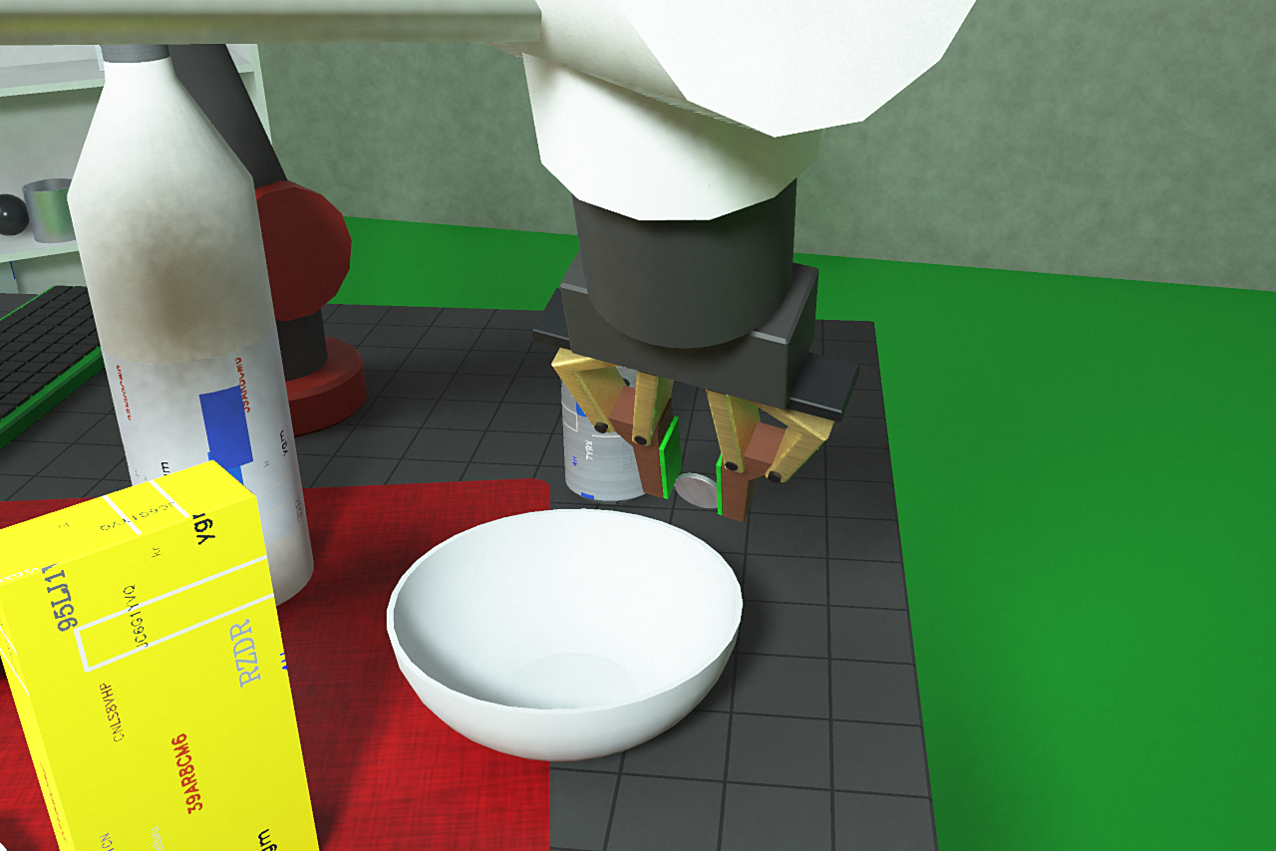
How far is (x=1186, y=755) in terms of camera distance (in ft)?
6.221

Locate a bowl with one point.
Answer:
[565, 631]

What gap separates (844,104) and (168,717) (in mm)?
343

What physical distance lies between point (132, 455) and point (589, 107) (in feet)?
1.512

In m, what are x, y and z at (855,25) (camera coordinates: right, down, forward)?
(0.041, -0.076, 0.231)

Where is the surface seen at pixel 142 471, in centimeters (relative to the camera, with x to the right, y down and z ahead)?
(-26.1, 2.4, 64.3)

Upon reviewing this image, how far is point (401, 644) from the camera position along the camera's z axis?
0.575m

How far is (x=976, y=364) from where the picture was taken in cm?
325.1

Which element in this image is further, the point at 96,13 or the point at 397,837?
the point at 397,837

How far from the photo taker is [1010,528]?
250.4cm

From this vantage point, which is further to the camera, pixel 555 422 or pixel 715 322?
pixel 555 422

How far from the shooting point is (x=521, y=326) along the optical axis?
1062 millimetres

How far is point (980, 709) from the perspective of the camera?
2000mm

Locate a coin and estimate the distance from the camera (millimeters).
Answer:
[697, 489], 450 millimeters

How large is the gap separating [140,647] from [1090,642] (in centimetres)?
200.7

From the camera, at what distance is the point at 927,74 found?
12.233 ft

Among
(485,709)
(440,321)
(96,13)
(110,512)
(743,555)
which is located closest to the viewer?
(96,13)

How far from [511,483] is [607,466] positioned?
3.11 inches

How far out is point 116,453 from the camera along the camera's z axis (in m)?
0.858
